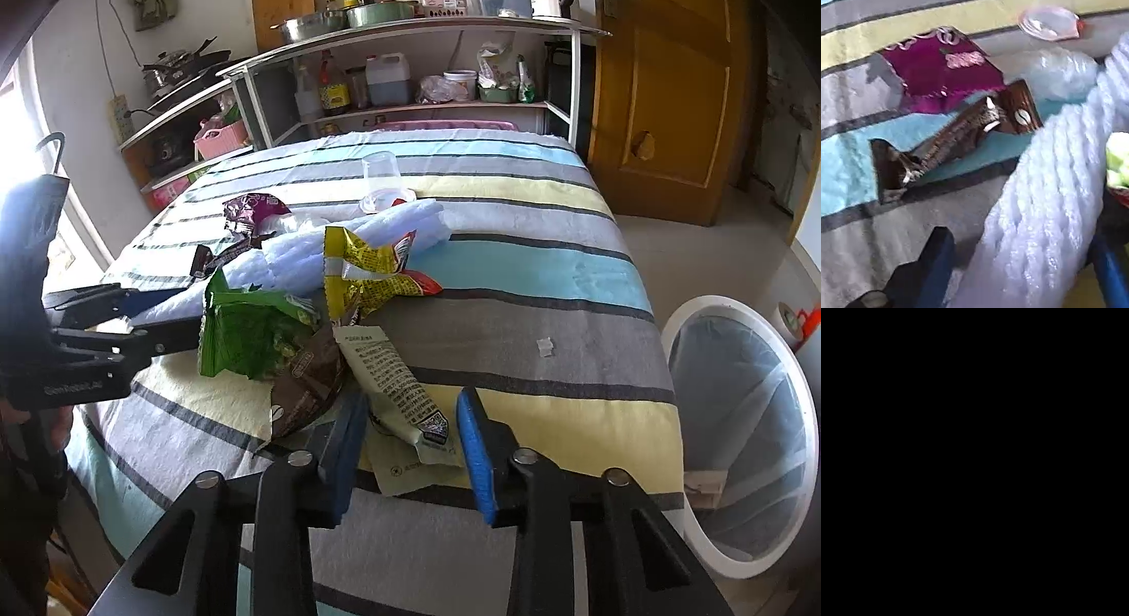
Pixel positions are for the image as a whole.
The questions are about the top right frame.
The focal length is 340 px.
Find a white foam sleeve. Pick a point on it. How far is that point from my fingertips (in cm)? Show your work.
Where the fingertips would meet: at (1020, 235), depth ≈ 13.1 cm
White foam sleeve: at (1054, 208), depth ≈ 10.8 cm
Forward = object depth − fingertip depth = 10.8 − 13.1 = -2.3 cm
Right of the fingertips ≈ 1.1 cm
Down from the fingertips ≈ -1.5 cm
Total distance = √(forward² + right² + down²) = √((-2.3)² + 1.1² + (-1.5)²) = 3.0 cm
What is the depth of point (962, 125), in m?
0.142
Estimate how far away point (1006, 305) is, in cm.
9.3
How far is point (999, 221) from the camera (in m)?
0.109
